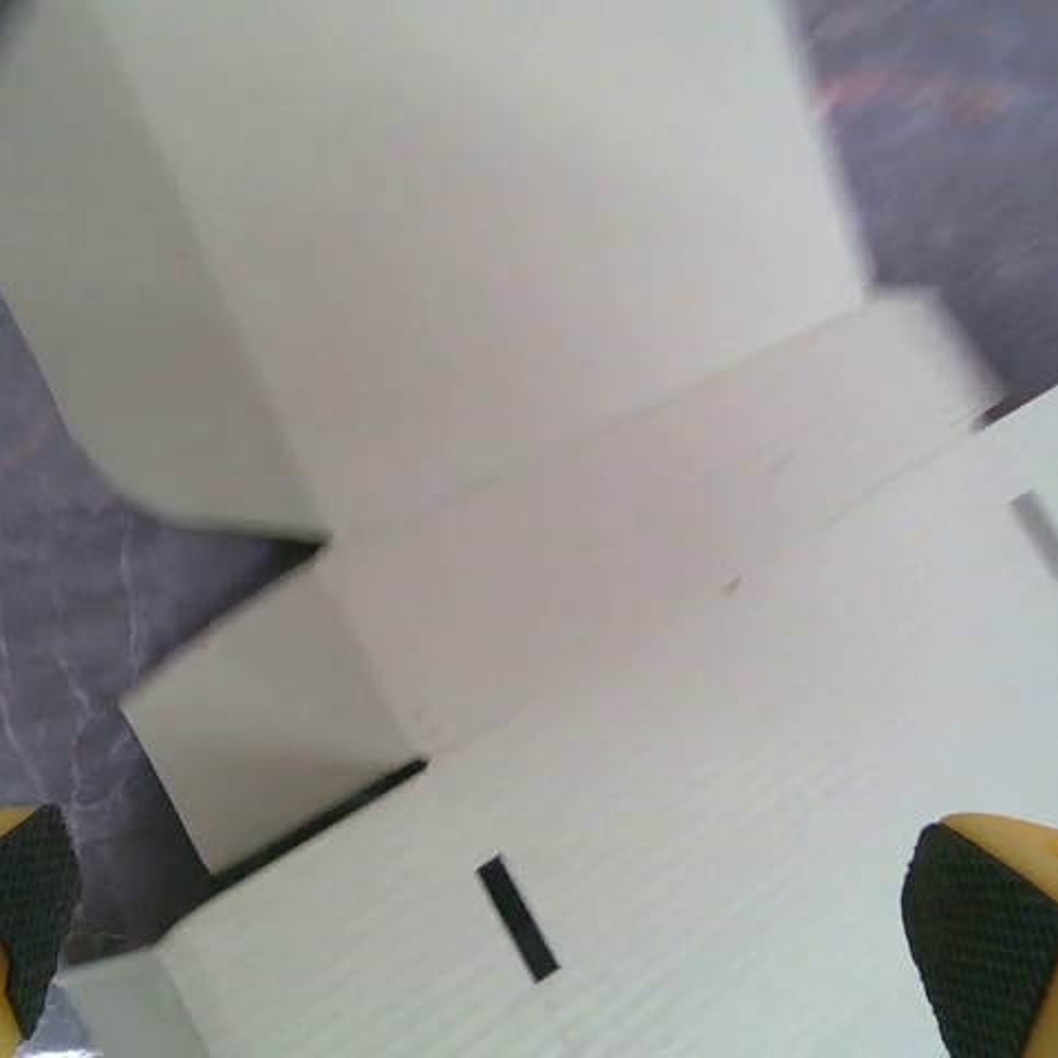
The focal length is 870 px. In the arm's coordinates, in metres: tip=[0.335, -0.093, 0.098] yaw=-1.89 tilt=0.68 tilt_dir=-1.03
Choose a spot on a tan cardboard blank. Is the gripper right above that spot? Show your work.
Tan cardboard blank: at (327, 258)
Going straight down, the gripper lands at: (316, 741)
Gap right in the image: about 0.004 m
Gap up in the image: about 0.090 m
Image right, in the arm's axes = (cos(yaw), sin(yaw)) = (cos(-1.89), sin(-1.89)) = (-0.314, -0.949)
Image up, in the arm's axes = (-sin(yaw), cos(yaw)) = (0.949, -0.314)
Move = gap right * image right + gap up * image up = 0.004 * (-0.314, -0.949) + 0.090 * (0.949, -0.314) = (0.084, -0.032) m
New position = tip + move = (0.335, -0.093) + (0.084, -0.032) = (0.419, -0.125) m
Distance to move = sqrt(0.084^2 + (-0.032)^2) = 0.090 m
Lined up (within 0.02 m)? 0.090 >= 0.02, so no
